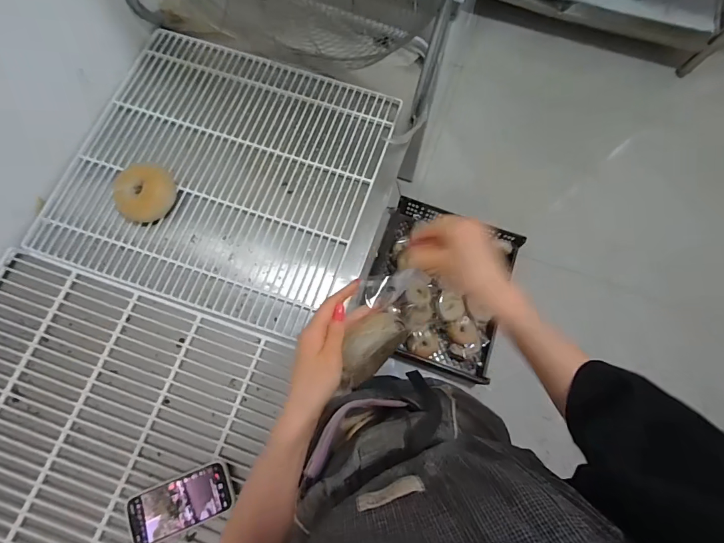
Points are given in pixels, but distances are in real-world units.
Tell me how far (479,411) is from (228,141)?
2.173 feet

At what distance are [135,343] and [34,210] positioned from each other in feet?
1.057

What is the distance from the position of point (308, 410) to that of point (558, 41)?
2.137m

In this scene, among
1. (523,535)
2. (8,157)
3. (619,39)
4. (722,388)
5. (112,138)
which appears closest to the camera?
(523,535)

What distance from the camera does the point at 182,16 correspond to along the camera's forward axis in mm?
836

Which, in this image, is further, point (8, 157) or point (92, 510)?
point (8, 157)

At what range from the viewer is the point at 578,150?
85.02 inches

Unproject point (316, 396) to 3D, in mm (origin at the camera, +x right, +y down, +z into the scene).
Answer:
(-41, 114, 368)

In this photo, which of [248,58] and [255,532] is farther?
[248,58]

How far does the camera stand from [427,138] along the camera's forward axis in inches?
65.57

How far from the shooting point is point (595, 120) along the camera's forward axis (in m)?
2.040

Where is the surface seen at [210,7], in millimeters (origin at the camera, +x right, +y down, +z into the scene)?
(-284, -495, 736)

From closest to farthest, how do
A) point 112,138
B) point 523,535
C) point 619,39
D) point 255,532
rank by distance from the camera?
point 523,535 < point 255,532 < point 112,138 < point 619,39

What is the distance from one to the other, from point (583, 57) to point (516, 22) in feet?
1.378

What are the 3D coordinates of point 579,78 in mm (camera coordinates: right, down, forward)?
(1095, -975, 1944)

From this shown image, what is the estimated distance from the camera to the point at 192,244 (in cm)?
73.4

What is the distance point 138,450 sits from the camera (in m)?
0.631

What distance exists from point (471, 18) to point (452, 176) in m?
0.655

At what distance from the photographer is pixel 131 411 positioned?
657 mm

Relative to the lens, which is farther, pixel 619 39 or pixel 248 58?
pixel 619 39

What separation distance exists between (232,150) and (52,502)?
64.3cm

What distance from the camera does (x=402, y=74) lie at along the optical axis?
2.767ft

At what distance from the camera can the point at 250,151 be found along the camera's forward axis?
30.48 inches
